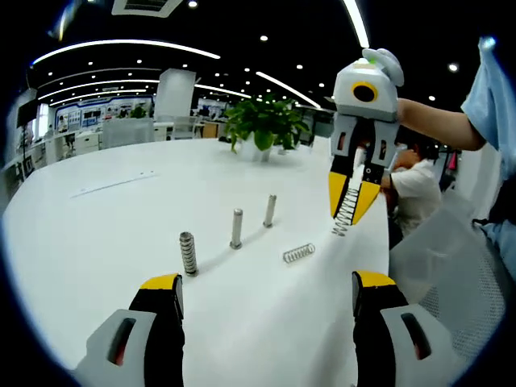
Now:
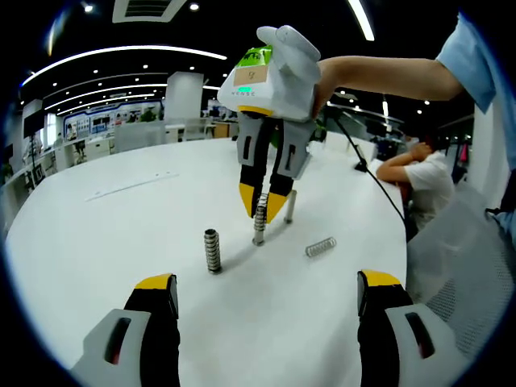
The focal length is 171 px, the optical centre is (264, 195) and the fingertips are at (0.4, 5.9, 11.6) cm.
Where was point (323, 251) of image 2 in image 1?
[301, 257]
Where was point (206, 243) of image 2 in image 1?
[182, 246]
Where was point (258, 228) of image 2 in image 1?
[236, 231]
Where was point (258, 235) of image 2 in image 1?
[235, 239]
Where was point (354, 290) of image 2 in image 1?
[345, 292]
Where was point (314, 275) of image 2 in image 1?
[293, 280]
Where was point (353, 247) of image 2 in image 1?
[333, 254]
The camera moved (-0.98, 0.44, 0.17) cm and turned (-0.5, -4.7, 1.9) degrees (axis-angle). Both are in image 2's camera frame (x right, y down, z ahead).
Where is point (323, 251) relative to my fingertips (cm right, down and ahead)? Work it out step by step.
In image 1: (301, 257)
Lens distortion: small
Without the rotation = (301, 257) rotated by (0.5, 4.7, -1.9) degrees = (318, 255)
Disparity in x = 318 − 323 = -5 px, too small to triangulate
Depth by eye ≈ 23.5 cm
Right of the camera ≈ 8.7 cm
Down from the camera ≈ 8.4 cm
From the fingertips = (right, down, depth) − fingertips = (8.7, 8.4, 23.5) − (0.4, 5.9, 11.6) = (8.3, 2.5, 11.9) cm
If I closed now, would that point be between the fingertips? no
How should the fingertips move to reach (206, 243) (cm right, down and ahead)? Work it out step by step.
In image 1: (182, 246)
Lens distortion: too large to triangulate
Depth by eye ≈ 16.1 cm
Right of the camera ≈ -5.9 cm
Down from the camera ≈ 4.9 cm
From the fingertips = (right, down, depth) − fingertips = (-5.9, 4.9, 16.1) − (0.4, 5.9, 11.6) = (-6.3, -1.0, 4.5) cm
If I closed now, would that point be between the fingertips? no
